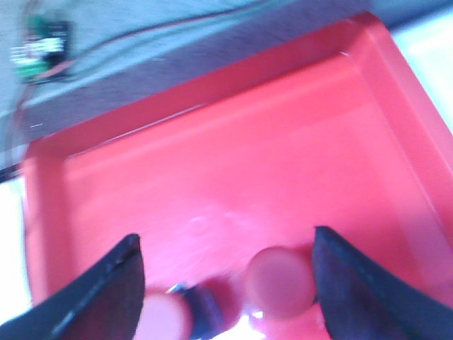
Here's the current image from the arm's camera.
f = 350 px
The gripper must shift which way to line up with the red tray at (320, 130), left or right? Measured against the claw, the red tray at (320, 130) lies right.
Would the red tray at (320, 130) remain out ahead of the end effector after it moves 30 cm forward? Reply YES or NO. NO
